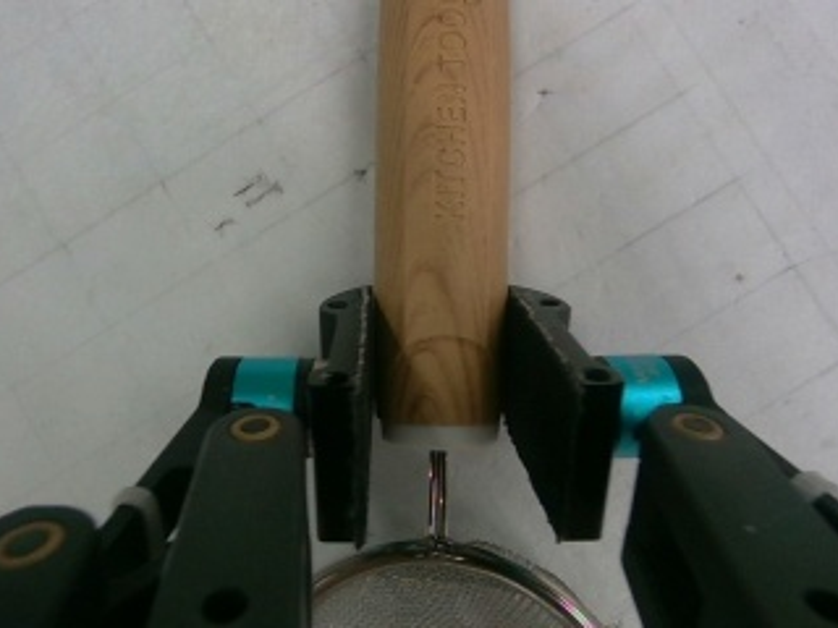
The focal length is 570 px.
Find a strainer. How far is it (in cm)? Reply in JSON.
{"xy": [430, 563], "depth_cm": 8.6}
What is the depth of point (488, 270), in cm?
8.8
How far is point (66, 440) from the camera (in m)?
0.11
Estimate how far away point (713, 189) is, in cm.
10.7
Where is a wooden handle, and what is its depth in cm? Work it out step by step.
Position in the image: (443, 139)
Opposite edges: (379, 221), (507, 224)
Size in the image = √((507 − 379)² + (224 − 221)²) = 128 px
Actual size ≈ 2.0 cm
Depth = focal length × actual size ÷ size in the image = 570 × 2.0 ÷ 128 = 8.9 cm
